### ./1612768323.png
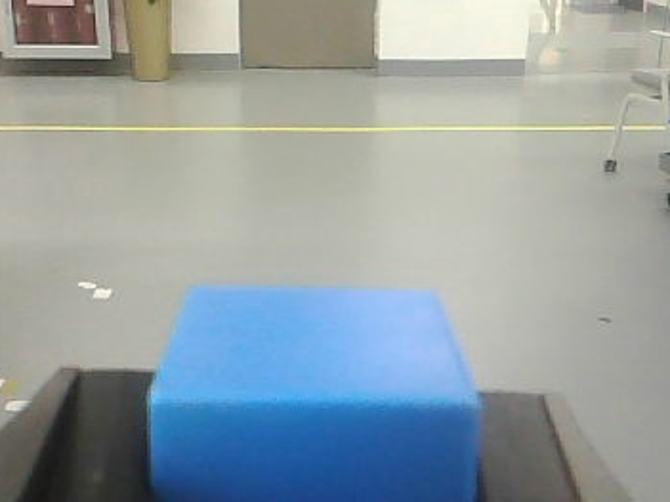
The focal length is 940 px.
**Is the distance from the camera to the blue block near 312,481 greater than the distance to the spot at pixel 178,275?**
nope

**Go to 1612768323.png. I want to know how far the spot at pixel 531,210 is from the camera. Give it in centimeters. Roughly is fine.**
335

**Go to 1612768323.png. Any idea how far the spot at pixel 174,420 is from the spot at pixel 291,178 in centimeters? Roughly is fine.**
363

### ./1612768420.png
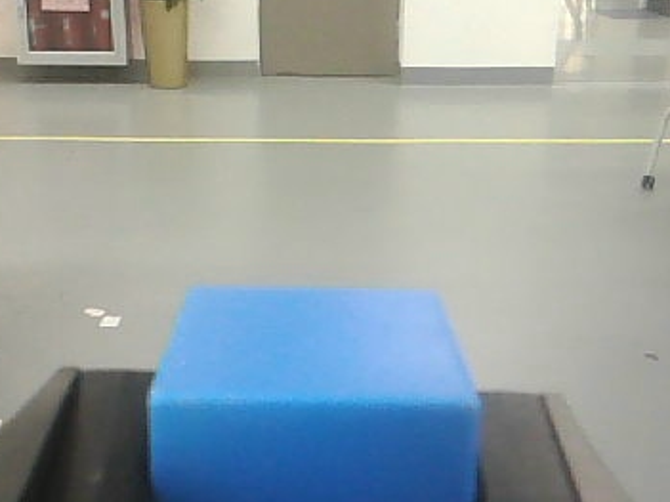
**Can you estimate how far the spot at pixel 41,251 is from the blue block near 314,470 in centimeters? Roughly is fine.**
301

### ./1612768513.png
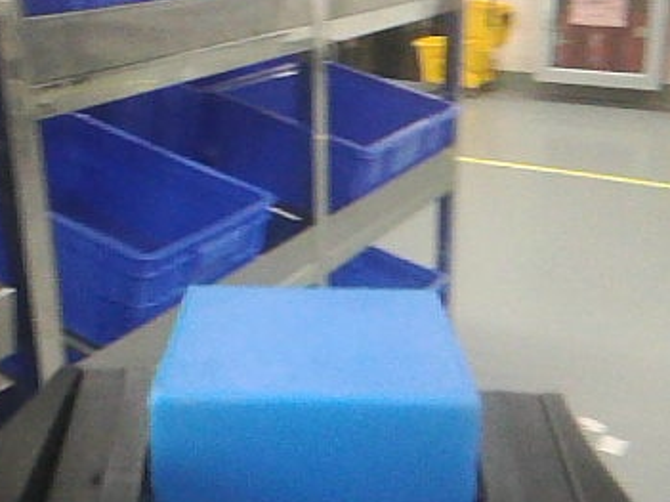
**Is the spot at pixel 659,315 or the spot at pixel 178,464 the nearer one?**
spot at pixel 178,464

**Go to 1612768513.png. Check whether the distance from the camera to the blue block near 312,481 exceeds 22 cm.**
nope

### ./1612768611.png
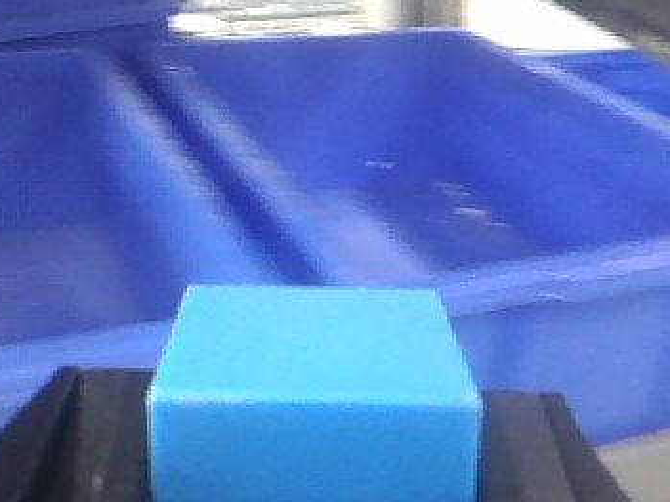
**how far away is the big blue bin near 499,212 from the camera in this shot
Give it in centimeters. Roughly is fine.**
94

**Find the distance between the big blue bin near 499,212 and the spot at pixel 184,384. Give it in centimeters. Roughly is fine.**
86

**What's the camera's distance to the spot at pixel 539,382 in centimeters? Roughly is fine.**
57

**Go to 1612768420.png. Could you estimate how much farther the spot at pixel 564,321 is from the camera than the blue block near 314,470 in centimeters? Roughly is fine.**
243

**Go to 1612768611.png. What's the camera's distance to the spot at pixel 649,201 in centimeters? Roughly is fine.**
75

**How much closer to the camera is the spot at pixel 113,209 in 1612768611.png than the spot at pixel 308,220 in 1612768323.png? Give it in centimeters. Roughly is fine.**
244

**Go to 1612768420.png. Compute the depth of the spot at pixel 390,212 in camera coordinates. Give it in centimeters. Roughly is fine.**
333

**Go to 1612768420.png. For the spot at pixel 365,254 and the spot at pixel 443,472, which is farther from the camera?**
spot at pixel 365,254

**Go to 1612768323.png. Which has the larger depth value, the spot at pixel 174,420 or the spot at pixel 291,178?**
spot at pixel 291,178

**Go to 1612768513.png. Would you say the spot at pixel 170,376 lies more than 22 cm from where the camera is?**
nope

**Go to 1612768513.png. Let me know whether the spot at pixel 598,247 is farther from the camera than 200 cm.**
yep

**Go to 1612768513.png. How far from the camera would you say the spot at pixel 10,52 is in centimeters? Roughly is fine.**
89

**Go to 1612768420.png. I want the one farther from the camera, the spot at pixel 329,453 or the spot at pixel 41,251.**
spot at pixel 41,251

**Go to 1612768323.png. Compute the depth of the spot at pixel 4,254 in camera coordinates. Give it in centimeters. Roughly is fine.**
292

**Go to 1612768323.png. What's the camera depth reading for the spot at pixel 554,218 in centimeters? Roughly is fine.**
328

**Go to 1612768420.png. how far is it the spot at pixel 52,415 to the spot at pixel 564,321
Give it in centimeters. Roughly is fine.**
251

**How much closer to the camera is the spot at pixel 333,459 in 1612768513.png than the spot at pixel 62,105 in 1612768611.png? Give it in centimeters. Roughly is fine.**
72

